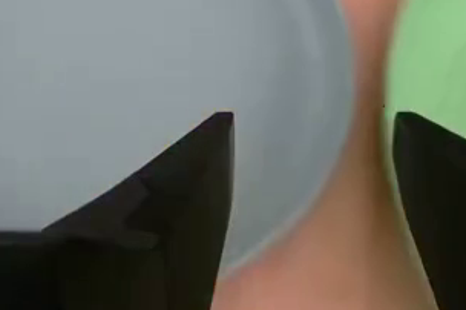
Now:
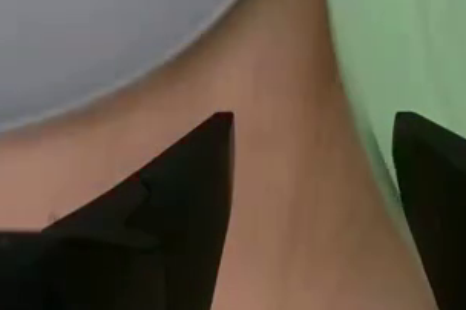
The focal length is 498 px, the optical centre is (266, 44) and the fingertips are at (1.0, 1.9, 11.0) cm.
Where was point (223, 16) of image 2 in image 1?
[302, 218]
